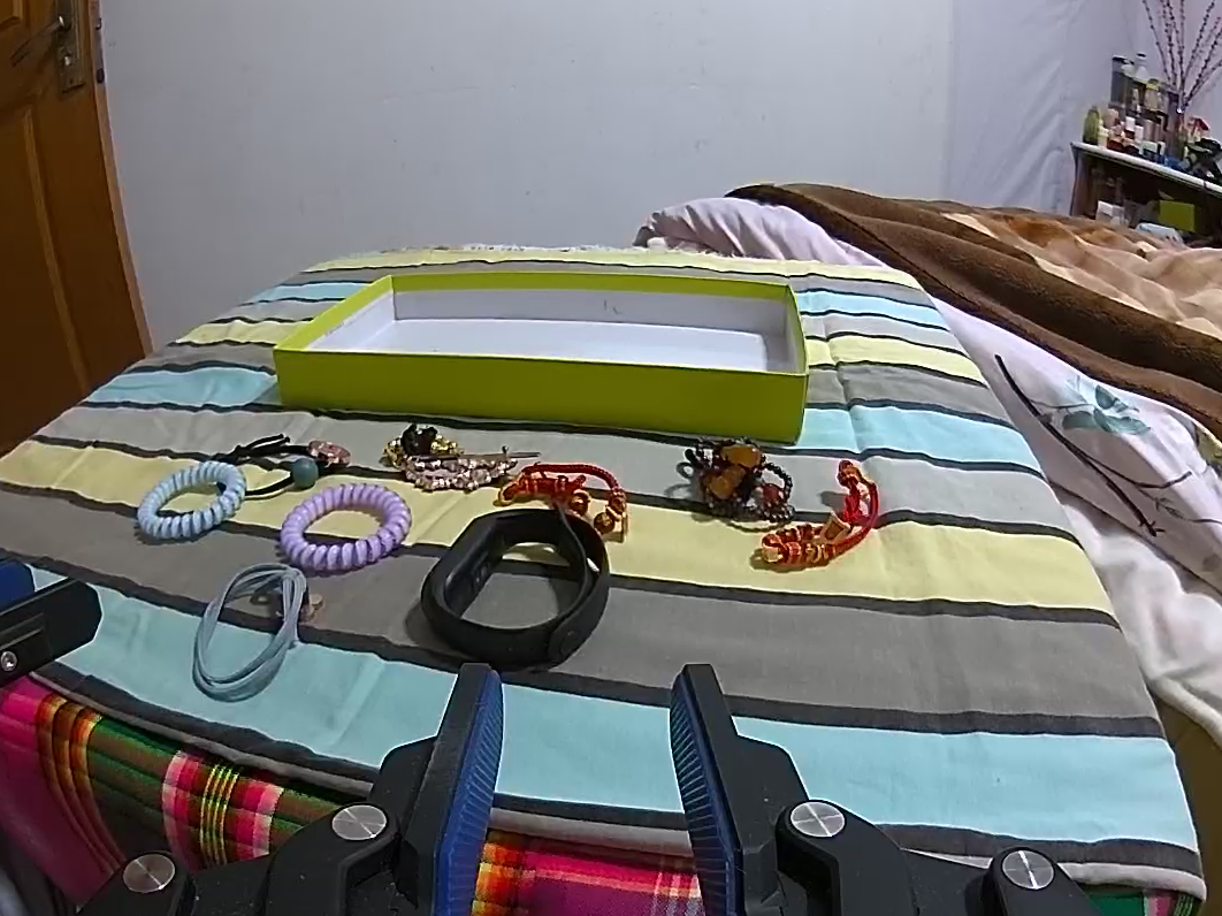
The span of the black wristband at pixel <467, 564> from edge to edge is 6 centimetres.
